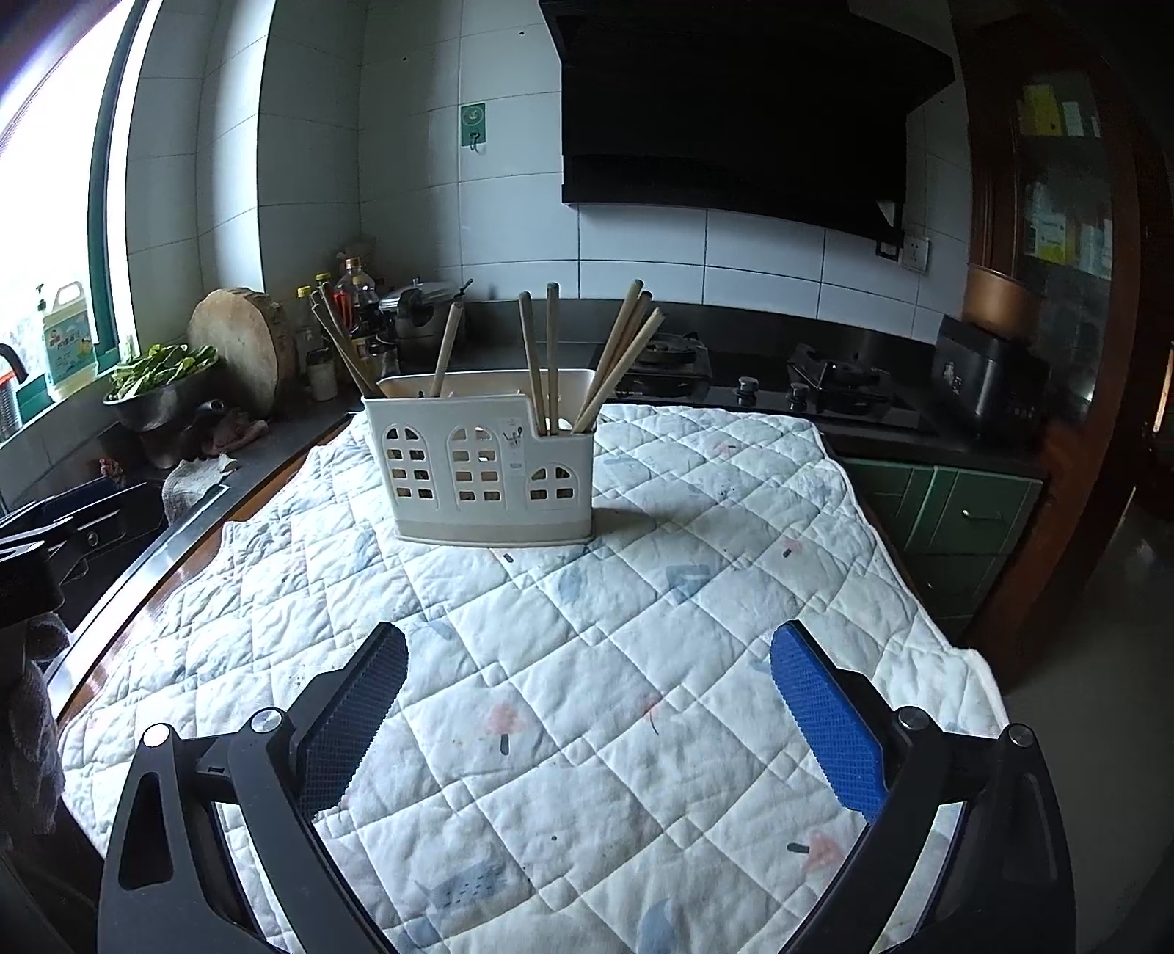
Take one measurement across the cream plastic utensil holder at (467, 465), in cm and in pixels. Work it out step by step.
Real span: about 15.7 cm
Edge pixels: (476, 371), (483, 545)
Span in the image = sqrt((483 - 476)^2 + (545 - 371)^2) = 174 px
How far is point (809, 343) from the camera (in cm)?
106.8
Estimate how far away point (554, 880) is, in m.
0.17
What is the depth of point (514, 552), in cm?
39.5
